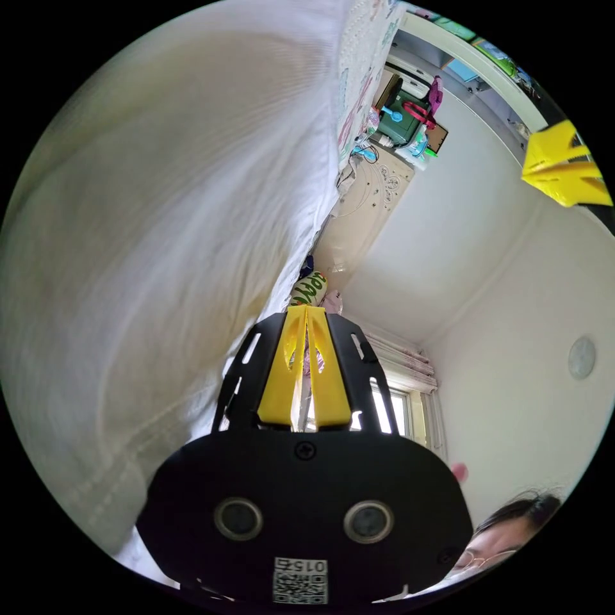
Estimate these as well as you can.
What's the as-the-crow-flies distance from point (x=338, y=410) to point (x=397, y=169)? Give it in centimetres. Looks like 208.8 cm.
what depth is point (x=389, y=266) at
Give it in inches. I'd estimate 80.9 in.
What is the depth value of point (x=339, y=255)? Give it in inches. 80.7 in, roughly.
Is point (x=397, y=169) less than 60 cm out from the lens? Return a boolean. false
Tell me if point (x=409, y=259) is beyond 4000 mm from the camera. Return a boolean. false
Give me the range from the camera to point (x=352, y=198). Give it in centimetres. Roughly 154.8 cm from the viewpoint.
